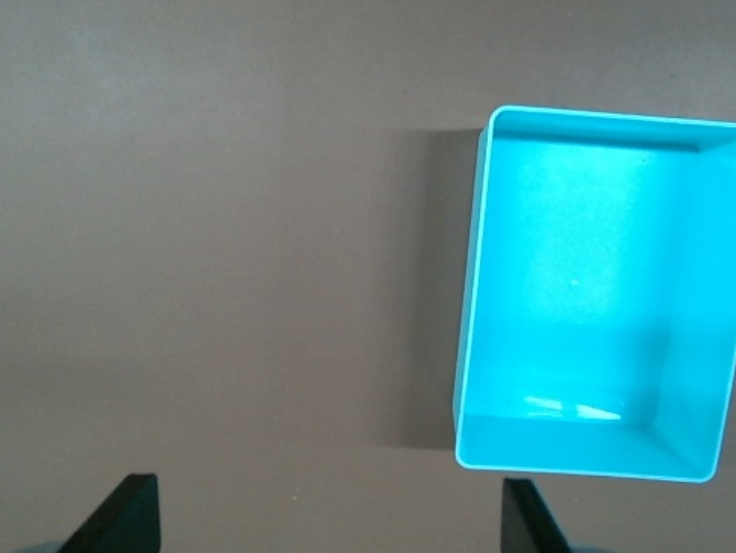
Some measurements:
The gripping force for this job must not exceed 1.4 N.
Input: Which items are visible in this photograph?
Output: An open blue container on a plain brownish-grey surface and two dark gripper fingers are visible.
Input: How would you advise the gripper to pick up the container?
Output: It should pinch one of the container's upright walls at the rim, with one finger inside and one outside, and lift gently.
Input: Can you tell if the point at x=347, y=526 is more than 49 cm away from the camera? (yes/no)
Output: yes
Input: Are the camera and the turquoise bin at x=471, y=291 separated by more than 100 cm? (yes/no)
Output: no
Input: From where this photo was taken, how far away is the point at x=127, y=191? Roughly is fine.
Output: 60 cm
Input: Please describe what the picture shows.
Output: The picture shows an empty, bright blue rectangular container resting on a plain brownish-grey surface, with the dark tips of a gripper at the bottom edge.
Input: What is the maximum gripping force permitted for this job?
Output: 1.4 N.
